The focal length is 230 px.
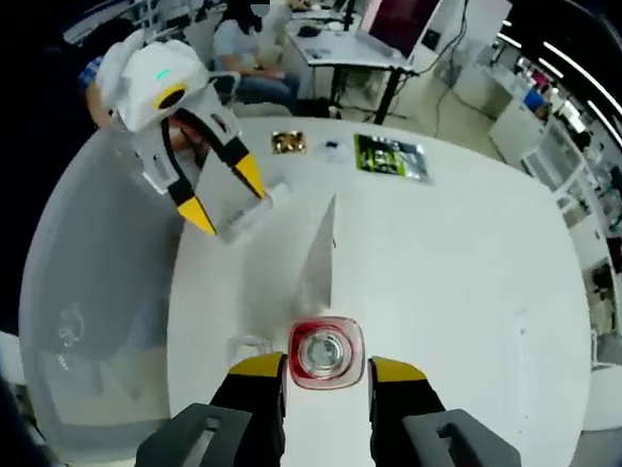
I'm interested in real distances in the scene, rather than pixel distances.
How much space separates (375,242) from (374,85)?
1.901 meters

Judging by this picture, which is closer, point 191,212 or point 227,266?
point 191,212

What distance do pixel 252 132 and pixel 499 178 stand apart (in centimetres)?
64.6

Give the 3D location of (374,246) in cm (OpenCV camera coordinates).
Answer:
(9.1, 1.9, 31.8)

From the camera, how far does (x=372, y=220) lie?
0.339 m

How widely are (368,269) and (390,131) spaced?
13.74 inches

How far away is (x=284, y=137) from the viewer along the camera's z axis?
1.374 feet

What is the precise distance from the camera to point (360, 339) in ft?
0.344

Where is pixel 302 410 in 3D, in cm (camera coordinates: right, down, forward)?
(-1.5, 20.8, 20.8)

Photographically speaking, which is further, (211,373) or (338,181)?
(338,181)

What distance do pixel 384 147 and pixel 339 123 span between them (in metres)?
0.113

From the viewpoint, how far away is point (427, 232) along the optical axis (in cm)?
34.0

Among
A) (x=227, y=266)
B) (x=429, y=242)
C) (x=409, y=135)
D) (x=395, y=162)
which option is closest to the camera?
(x=227, y=266)

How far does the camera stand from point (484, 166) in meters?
0.471

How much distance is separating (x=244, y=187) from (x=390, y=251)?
246 mm

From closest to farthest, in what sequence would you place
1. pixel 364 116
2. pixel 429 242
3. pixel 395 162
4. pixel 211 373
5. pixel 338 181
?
pixel 211 373 → pixel 429 242 → pixel 338 181 → pixel 395 162 → pixel 364 116

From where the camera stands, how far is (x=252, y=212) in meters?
0.299

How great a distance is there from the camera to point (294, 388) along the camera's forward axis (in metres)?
0.221

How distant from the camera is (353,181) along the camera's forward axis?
37.4cm

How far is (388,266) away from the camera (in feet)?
1.004

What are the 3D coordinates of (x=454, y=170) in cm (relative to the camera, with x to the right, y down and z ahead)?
(32.3, -15.2, 43.1)

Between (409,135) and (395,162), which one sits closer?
(395,162)

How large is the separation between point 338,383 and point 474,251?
0.376 metres
